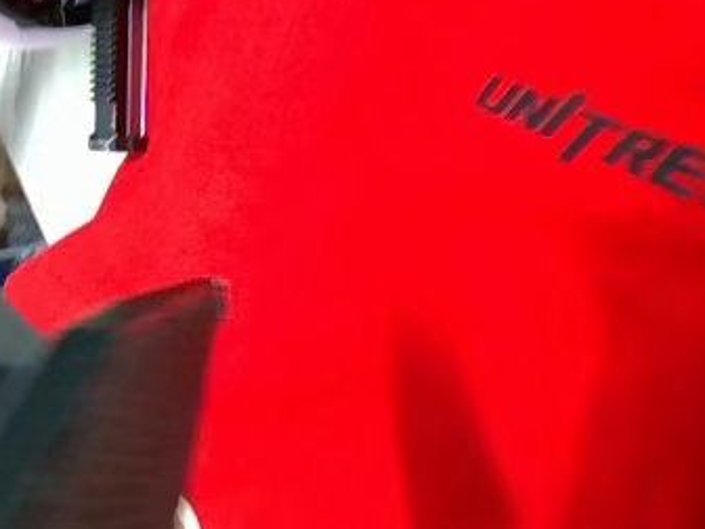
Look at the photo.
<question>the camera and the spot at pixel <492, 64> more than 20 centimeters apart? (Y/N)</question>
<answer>N</answer>
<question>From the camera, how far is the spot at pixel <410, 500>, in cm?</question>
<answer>Roughly 13.6 centimeters.</answer>
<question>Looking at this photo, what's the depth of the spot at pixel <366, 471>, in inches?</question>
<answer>It's 5.7 inches away.</answer>
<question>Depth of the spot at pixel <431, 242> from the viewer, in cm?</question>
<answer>Looks like 14.0 centimeters.</answer>
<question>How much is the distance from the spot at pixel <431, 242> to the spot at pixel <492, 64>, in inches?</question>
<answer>My estimate is 1.2 inches.</answer>
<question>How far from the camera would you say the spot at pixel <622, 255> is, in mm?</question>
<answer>It's 110 millimeters away.</answer>
